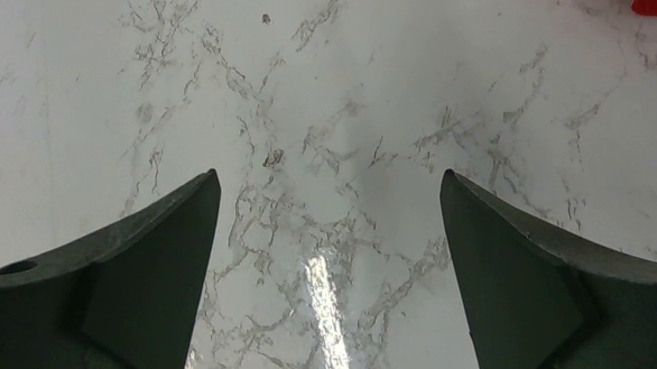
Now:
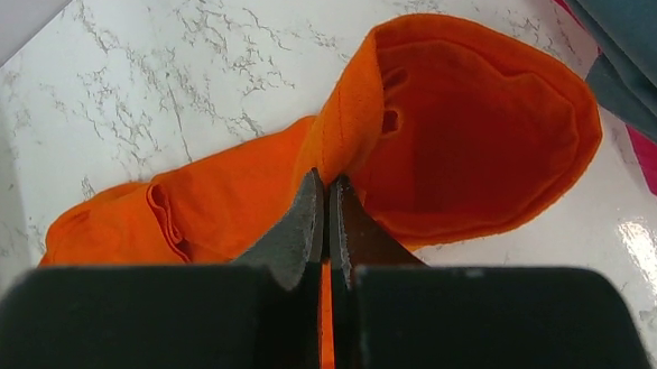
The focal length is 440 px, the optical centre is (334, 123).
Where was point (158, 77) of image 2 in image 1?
out of view
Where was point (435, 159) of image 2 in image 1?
out of view
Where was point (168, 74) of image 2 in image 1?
out of view
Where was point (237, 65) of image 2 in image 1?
out of view
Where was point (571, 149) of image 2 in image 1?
out of view
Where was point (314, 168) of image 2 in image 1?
moved
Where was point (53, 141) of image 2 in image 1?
out of view
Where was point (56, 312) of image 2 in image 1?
on the gripper
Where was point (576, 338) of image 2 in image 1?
on the gripper
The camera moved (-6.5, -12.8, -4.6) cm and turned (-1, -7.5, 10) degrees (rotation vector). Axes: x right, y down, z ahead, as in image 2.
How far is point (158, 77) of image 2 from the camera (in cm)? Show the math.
In image 1: out of view, so can't triangulate
Estimated depth ~ 44.4 cm
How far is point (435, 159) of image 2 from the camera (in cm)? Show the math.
In image 1: out of view, so can't triangulate
Estimated depth ~ 20.3 cm
